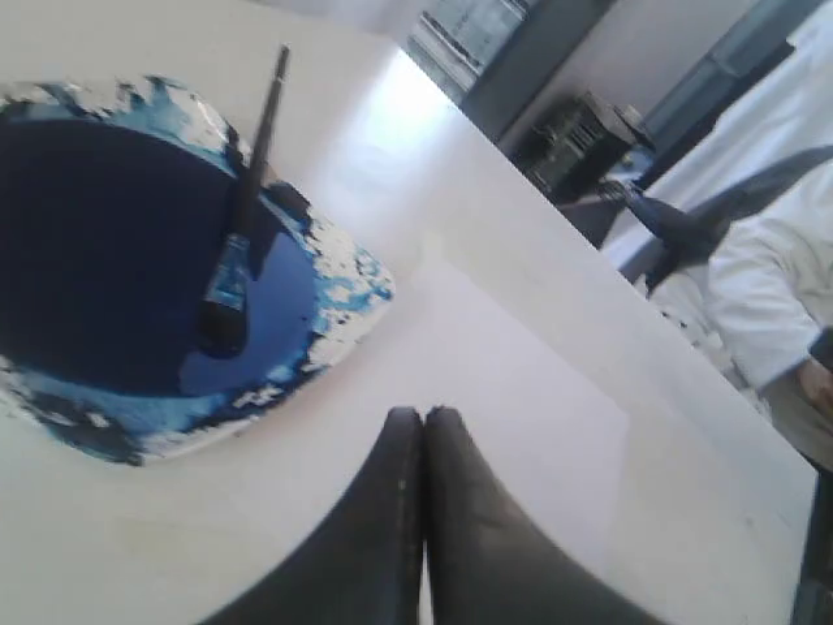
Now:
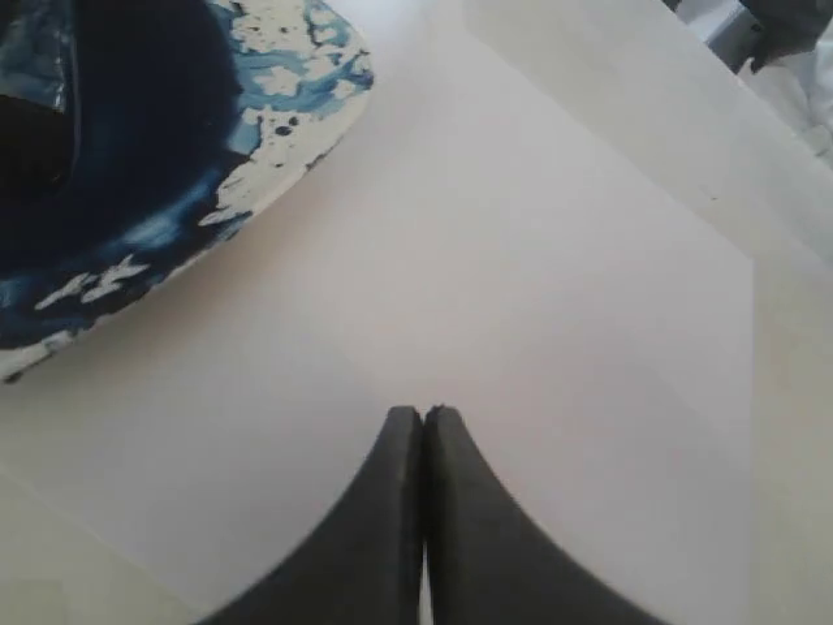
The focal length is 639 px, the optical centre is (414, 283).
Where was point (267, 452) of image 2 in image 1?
[333, 489]
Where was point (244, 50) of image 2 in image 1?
[320, 276]
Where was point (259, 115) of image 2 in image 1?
[327, 312]
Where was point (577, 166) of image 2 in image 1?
[515, 347]
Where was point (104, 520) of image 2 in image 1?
[265, 506]
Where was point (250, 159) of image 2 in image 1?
[324, 337]
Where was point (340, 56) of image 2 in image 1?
[373, 281]
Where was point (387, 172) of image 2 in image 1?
[395, 346]
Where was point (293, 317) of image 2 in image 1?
[344, 423]
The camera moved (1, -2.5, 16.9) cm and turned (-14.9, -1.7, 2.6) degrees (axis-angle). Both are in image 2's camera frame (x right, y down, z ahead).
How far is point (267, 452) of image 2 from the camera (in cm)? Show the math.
In image 1: (333, 489)
Lens distortion: small
Without the rotation = (333, 489) rotated by (14.9, 1.7, -2.6) degrees = (361, 319)
Shift in y = 319 − 452 = -133 px
Pixels from centre = 319 − 283 = 36 px
Depth = (focal length × move down − pixels from centre × move ahead) / shift = (639 × (-2.5) − 36 × 16.9) / (-133) = (-1597.5 − 608.4) / (-133) = -2205.9 / (-133) = 16.6 cm
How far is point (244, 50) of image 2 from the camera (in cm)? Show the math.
In image 1: (320, 276)
Lens distortion: small
Without the rotation = (320, 276) rotated by (14.9, 1.7, -2.6) degrees = (332, 110)
Shift in x = 332 − 244 = 88 px
Pixels from centre = 332 − 414 = -82 px
Depth = (focal length × move right − pixels from centre × move ahead) / shift = (639 × 1 − (-82) × 16.9) / 88 = (639 − (-1385.8)) / 88 = 2024.8 / 88 = 23.0 cm
